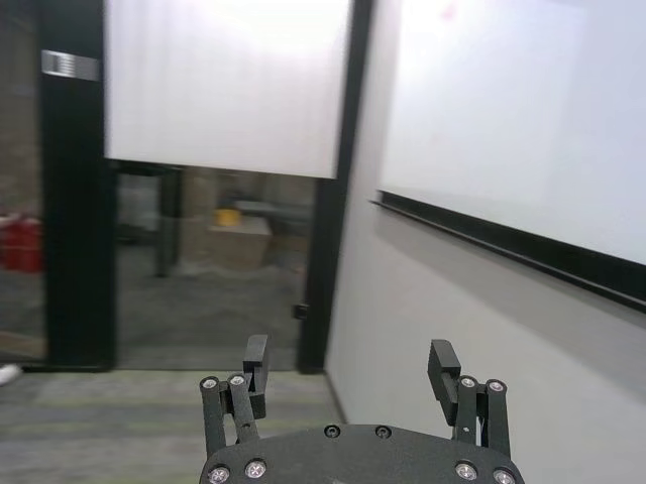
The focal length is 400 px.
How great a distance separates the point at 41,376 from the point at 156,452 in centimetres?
77.7

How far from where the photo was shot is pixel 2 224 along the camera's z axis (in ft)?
5.433

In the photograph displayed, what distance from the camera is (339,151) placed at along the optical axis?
1.790 meters

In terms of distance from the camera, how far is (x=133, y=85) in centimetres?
162.5

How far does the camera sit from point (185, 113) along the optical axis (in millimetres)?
1700

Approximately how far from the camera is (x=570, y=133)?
2.224 feet

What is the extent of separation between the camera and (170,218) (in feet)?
6.261

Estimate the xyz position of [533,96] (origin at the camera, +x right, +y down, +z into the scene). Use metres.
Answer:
(0.409, -0.288, 0.767)

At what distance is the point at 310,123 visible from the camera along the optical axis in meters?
1.805

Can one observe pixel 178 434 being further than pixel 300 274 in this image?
No

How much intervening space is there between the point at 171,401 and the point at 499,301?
1507 mm

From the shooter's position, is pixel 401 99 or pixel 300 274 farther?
pixel 300 274

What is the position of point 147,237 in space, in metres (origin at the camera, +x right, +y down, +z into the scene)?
(-0.844, -0.033, 1.911)

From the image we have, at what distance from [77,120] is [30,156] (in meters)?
0.252

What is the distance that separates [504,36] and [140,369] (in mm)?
2022

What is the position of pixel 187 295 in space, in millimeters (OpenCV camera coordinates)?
(-693, 264, 2030)

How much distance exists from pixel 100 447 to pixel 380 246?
1271 millimetres

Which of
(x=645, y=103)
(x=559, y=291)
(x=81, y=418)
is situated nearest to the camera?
(x=645, y=103)

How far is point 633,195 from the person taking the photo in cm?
56.6

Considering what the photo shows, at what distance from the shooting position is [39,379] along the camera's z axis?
1793 mm

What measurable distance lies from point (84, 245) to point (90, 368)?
608 millimetres

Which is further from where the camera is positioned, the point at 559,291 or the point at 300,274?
the point at 300,274

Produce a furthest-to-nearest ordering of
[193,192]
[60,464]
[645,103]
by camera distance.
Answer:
[193,192]
[60,464]
[645,103]
